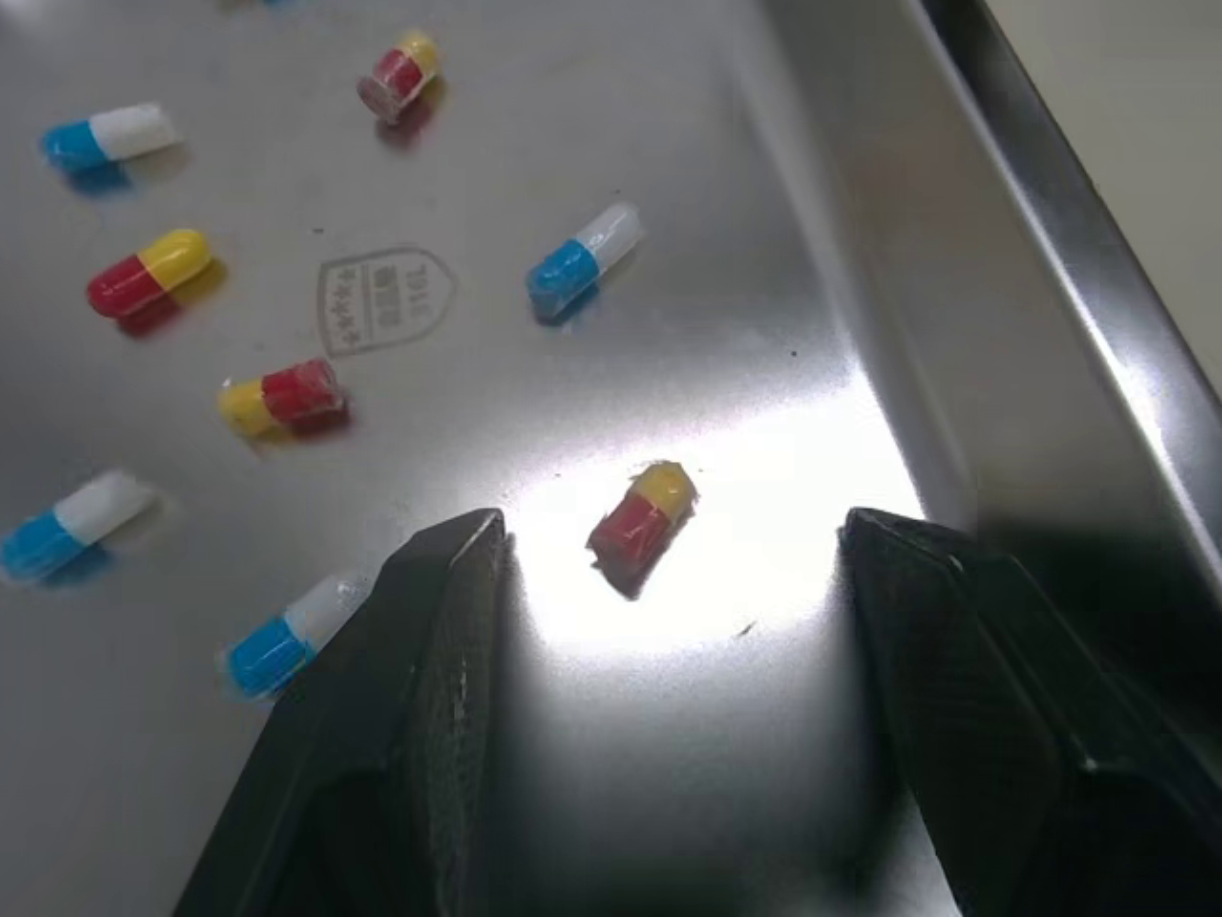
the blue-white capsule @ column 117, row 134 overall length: 2.1cm
